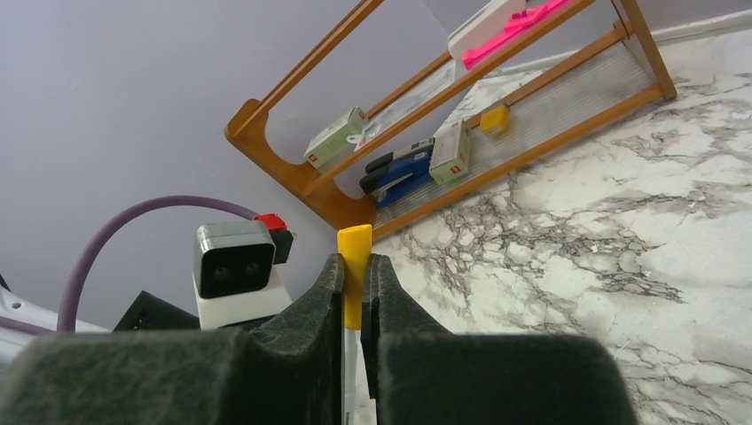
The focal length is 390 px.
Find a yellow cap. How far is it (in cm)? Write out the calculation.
Position in the image: (353, 236)
Edge pixels: (354, 227), (354, 329)
Size in pixels = 329 − 227 = 102 px
True size ≈ 3.5 cm
Depth = focal length × true size / size in pixels = 390 × 3.5 / 102 = 13.4 cm
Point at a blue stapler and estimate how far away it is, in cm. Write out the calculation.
Position in the image: (398, 172)
Edge pixels: (391, 152), (410, 190)
Size in pixels = √((410 − 391)² + (190 − 152)²) = 42 px
True size ≈ 8.0 cm
Depth = focal length × true size / size in pixels = 390 × 8.0 / 42 = 74.3 cm
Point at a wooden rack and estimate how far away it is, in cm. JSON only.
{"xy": [609, 79], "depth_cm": 51.4}
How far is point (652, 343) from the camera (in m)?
0.29
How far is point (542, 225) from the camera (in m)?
0.44
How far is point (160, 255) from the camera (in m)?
0.67
